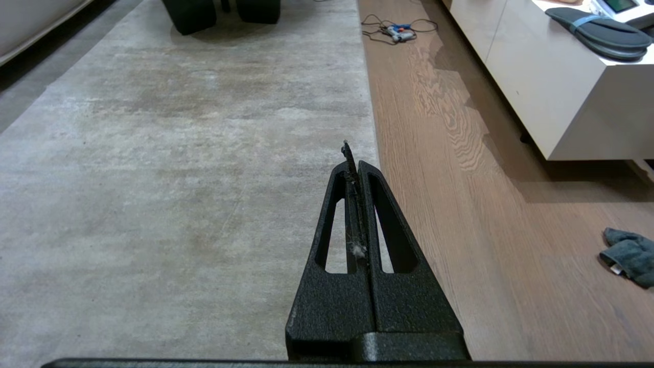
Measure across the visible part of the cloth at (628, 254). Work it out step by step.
True size ≈ 11.8 cm
Edge pixels: (624, 276), (633, 232)
Size in the image = √((633 − 624)² + (276 − 232)²) = 45 px
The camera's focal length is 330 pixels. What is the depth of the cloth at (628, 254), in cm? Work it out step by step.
Depth = focal length × true size / size in the image = 330 × 11.8 / 45 = 86.5 cm
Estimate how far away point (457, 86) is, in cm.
143.0
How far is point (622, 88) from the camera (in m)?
0.789
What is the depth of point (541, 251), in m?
0.880
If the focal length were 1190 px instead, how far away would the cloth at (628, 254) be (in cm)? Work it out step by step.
Depth = focal length × true size / size in the image = 1190 × 11.8 / 45 = 312.0 cm
